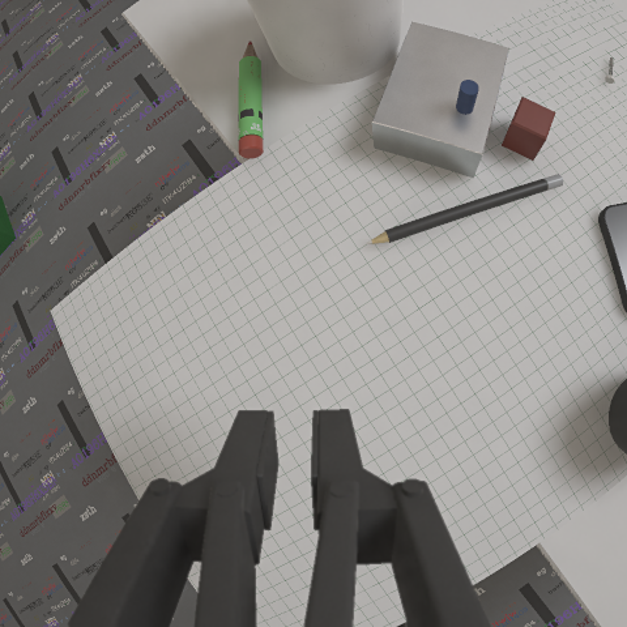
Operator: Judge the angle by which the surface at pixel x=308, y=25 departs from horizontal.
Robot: ~87 degrees.
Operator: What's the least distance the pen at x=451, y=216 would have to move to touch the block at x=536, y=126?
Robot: ~1.4 centimetres.
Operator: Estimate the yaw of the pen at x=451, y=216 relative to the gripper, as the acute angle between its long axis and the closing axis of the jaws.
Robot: ~17 degrees.
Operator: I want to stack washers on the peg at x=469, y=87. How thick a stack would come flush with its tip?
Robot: ~2.1 centimetres.
